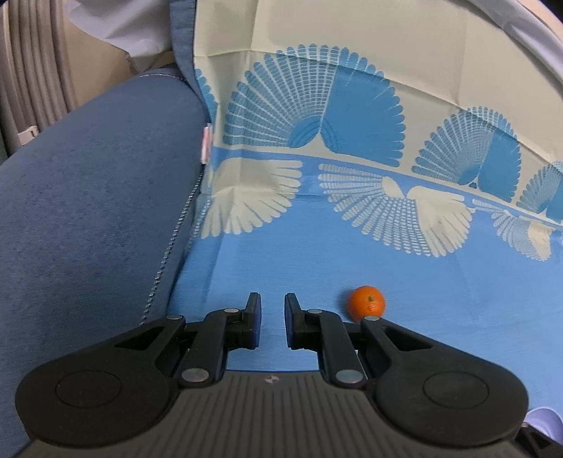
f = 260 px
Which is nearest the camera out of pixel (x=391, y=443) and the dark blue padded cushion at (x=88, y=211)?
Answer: Pixel (x=391, y=443)
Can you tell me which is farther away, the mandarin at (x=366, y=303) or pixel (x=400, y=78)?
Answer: Pixel (x=400, y=78)
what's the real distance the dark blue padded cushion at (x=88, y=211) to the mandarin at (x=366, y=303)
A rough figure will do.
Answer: 24cm
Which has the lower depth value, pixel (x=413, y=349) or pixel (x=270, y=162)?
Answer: Pixel (x=413, y=349)
